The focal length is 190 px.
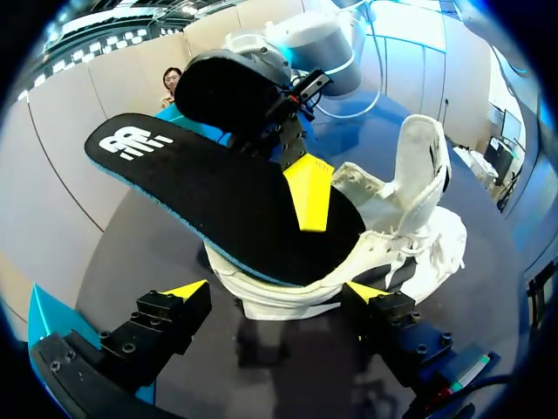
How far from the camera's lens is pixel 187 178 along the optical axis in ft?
0.260

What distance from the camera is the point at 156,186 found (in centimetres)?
6.8

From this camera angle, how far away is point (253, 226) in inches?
3.58

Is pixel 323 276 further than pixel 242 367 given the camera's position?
No

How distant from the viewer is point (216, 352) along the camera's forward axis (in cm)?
15.3

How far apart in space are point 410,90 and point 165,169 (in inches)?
95.25

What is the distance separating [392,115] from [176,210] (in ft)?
2.261

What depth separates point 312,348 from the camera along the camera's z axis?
14.6 cm

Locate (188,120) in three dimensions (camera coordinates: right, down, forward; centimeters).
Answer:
(-17.3, -18.2, 29.8)

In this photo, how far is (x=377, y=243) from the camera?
9.7 cm

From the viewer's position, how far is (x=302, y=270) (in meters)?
0.099

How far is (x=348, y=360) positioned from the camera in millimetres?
130

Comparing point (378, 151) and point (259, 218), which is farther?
point (378, 151)

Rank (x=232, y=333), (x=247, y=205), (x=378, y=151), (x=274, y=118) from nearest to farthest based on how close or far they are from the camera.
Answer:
1. (x=247, y=205)
2. (x=274, y=118)
3. (x=232, y=333)
4. (x=378, y=151)

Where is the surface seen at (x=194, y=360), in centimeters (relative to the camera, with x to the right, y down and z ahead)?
(-9.4, 16.8, 14.4)

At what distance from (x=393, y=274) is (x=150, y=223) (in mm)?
400

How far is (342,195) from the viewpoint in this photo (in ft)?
0.475

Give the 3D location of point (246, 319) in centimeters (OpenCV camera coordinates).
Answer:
(-3.4, 11.5, 17.7)

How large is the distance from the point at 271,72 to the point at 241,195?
128 mm

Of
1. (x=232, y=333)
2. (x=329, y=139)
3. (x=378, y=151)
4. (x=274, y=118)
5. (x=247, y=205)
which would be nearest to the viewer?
(x=247, y=205)

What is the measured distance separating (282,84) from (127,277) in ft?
1.186

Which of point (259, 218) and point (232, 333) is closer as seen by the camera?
point (259, 218)

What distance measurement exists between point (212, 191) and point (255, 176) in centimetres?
3.0
